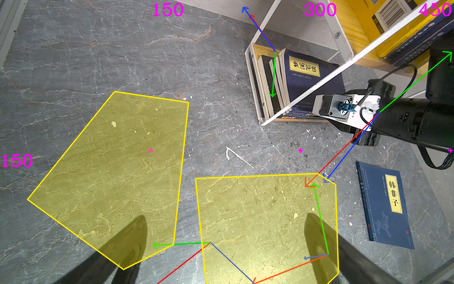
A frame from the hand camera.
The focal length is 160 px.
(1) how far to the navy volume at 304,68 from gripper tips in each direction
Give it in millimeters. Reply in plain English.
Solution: The fingertips need to go 181 mm to the right, 53 mm up and 323 mm forward.
